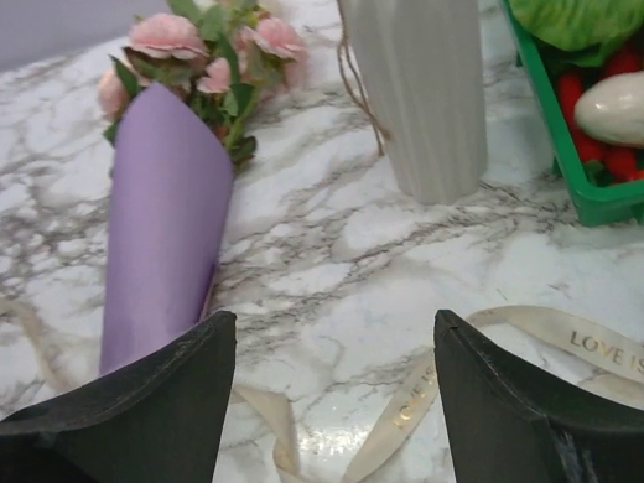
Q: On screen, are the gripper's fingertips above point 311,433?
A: yes
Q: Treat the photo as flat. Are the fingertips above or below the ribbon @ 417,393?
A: above
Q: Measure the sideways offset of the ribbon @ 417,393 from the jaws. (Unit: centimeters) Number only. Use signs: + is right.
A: +5.4
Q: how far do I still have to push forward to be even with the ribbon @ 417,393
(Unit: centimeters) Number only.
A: 7.2
